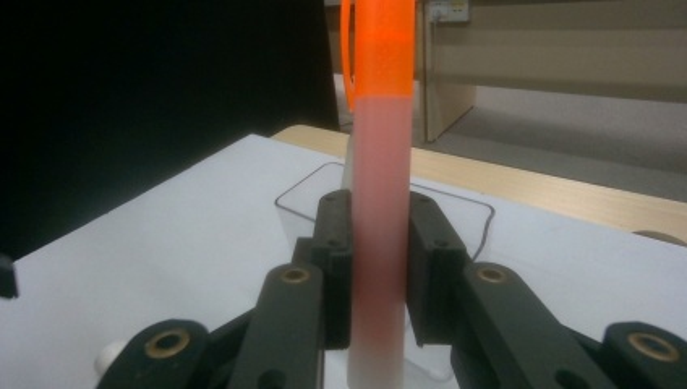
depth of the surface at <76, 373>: 0.267 m
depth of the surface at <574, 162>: 1.574 m
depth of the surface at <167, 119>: 1.137 m
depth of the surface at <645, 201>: 0.363 m
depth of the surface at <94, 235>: 0.419 m
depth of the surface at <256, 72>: 1.324 m
